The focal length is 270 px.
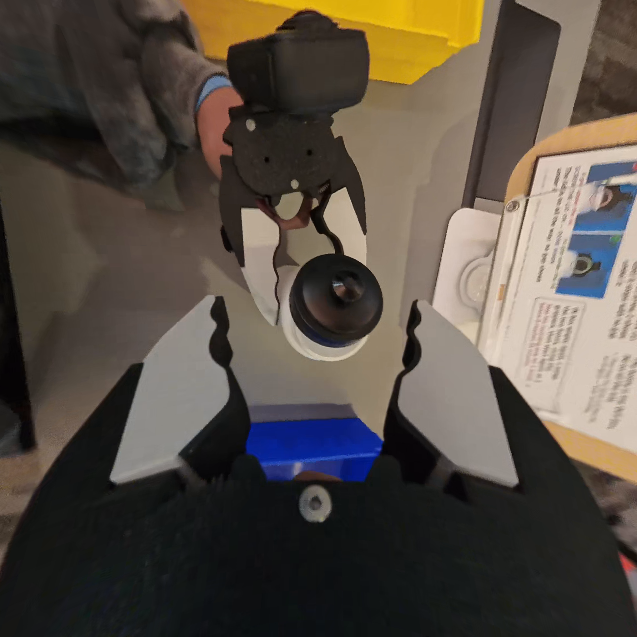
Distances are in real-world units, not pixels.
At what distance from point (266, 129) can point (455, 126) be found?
0.360 metres

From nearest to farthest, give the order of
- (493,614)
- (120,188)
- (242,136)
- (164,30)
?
1. (493,614)
2. (242,136)
3. (164,30)
4. (120,188)

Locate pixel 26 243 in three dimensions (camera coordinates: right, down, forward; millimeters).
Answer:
(-320, -82, 293)

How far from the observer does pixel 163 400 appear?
7.2 cm

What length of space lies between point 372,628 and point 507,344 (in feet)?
1.180

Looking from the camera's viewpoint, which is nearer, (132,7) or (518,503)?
(518,503)

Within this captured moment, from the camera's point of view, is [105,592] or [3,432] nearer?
[105,592]

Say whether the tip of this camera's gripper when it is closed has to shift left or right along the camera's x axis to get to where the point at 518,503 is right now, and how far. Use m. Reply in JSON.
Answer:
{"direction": "right", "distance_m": 0.040}

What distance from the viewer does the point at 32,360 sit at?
0.317m

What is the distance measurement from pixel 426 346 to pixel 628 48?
215.3 cm

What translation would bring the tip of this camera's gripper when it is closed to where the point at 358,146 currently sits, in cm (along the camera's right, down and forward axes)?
(5.5, -22.3, 22.0)

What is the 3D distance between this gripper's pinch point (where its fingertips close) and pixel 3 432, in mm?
449

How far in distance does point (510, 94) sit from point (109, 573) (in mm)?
614

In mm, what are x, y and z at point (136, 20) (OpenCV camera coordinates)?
(-128, -210, 188)

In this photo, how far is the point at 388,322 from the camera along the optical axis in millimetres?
436

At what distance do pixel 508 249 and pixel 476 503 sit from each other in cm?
33.2

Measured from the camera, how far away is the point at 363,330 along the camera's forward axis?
0.576 feet

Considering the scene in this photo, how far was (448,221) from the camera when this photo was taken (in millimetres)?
424

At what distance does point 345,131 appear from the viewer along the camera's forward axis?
355mm

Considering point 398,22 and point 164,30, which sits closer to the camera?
point 164,30

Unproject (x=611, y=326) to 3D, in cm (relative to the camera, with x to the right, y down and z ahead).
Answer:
(28.8, 0.8, 26.2)

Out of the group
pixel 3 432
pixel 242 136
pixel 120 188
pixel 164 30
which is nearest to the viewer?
pixel 242 136

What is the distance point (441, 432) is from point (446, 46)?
39.4 cm

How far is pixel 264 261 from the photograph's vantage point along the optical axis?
0.200m

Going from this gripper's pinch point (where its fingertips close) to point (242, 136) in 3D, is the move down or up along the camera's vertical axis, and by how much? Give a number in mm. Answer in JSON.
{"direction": "up", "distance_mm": 105}

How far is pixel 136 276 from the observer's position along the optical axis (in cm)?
32.7

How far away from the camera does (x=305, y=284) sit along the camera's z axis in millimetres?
171
